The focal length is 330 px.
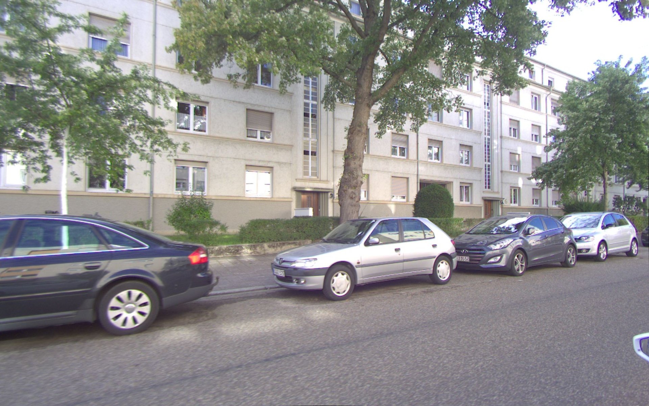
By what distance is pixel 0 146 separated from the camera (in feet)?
27.3

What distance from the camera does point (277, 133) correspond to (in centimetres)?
1917

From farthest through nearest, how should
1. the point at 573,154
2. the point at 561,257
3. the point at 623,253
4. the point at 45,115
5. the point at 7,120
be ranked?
the point at 573,154 > the point at 623,253 > the point at 561,257 > the point at 45,115 > the point at 7,120

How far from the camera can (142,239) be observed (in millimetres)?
4297

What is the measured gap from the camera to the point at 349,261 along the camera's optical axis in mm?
5833

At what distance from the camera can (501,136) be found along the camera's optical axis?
98.6 feet

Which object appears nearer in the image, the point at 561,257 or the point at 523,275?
the point at 523,275

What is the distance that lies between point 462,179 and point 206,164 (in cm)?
2014

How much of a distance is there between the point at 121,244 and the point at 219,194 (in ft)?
45.0

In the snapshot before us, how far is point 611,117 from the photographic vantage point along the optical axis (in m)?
20.0

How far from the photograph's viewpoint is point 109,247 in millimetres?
4018

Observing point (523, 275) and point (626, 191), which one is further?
point (626, 191)

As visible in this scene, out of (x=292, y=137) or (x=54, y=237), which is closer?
(x=54, y=237)

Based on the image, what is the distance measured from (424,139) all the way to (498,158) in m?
9.41

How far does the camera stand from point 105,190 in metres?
15.0

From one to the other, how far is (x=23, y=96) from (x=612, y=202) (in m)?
48.8

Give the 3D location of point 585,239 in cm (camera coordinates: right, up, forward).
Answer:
(796, -99, 1026)

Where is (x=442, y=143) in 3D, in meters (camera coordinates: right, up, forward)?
(9.08, 4.70, 26.16)

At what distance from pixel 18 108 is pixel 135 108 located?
241 cm

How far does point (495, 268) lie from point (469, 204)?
20636 mm

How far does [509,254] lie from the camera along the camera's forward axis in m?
7.77

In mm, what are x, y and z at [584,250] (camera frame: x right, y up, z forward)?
(8156, -1364, 10531)

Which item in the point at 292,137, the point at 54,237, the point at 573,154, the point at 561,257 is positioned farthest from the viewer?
the point at 573,154
